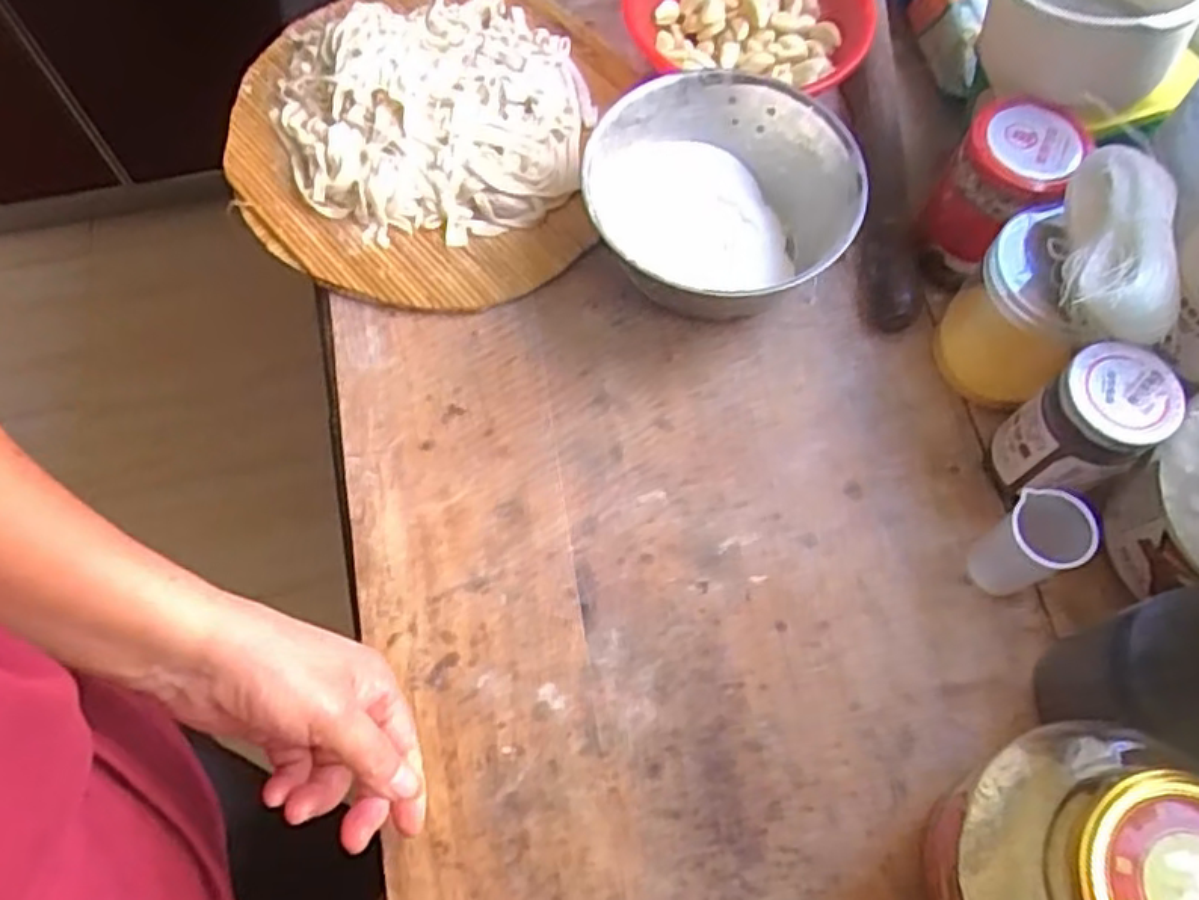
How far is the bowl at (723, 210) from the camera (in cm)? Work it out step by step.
Endpoints: (582, 193), (868, 193)
Actual size ≈ 18.6 cm
Size in the image = 868 − 582 = 286 px
Focal length ≈ 880 px
Depth = focal length × actual size ÷ size in the image = 880 × 18.6 ÷ 286 = 57.2 cm
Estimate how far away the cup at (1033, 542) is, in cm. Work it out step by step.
Endpoints: (966, 573), (1096, 519)
Actual size ≈ 7.8 cm
Size in the image = √((1096 − 966)² + (573 − 519)²) = 141 px
Depth = focal length × actual size ÷ size in the image = 880 × 7.8 ÷ 141 = 48.7 cm
